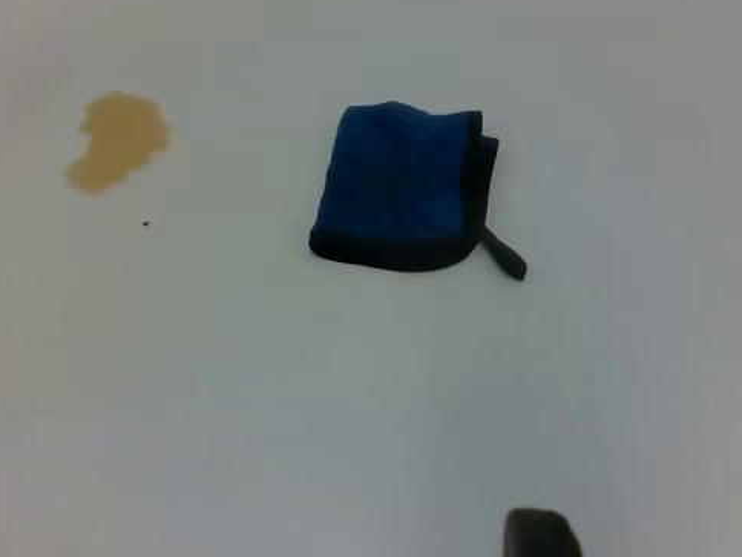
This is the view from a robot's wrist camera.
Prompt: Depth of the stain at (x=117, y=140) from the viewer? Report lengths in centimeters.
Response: 63.6cm

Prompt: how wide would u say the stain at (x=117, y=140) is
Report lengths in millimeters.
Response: 79mm

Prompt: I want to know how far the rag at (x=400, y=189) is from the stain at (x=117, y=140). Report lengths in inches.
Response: 7.9in

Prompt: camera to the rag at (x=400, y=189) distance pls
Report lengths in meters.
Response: 0.585m

